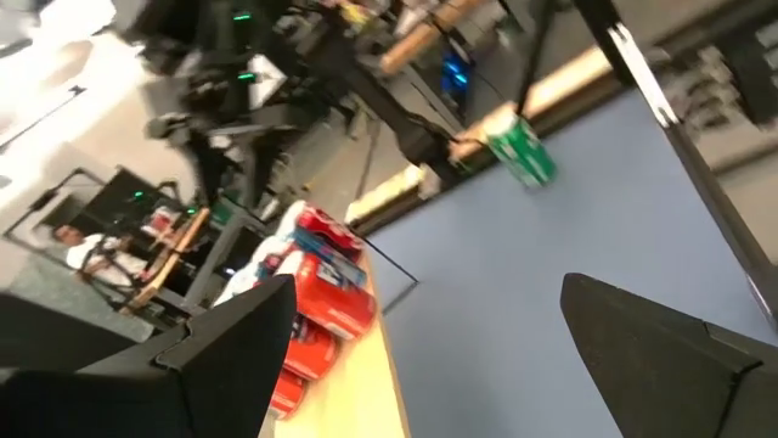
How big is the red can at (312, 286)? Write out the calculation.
True size ≈ 13.8 cm
Edge pixels: (282, 263), (367, 328)
Apparent size = √((367 - 282)² + (328 - 263)²) = 107 px
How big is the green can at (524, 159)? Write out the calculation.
True size ≈ 14.8 cm
Edge pixels: (496, 116), (542, 185)
Apparent size = √((542 - 496)² + (185 - 116)²) = 83 px
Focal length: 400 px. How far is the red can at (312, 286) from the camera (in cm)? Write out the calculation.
Distance from the camera = focal length · true size / apparent size = 400 · 13.8 / 107 = 51.6 cm
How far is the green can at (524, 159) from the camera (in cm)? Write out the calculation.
Distance from the camera = focal length · true size / apparent size = 400 · 14.8 / 83 = 71.3 cm
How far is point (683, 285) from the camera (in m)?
0.437
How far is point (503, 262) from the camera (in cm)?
64.3
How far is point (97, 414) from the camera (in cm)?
4.5
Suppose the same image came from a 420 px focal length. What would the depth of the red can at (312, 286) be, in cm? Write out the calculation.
Distance from the camera = focal length · true size / apparent size = 420 · 13.8 / 107 = 54.2 cm
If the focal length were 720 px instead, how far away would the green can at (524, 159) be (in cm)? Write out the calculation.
Distance from the camera = focal length · true size / apparent size = 720 · 14.8 / 83 = 128.4 cm
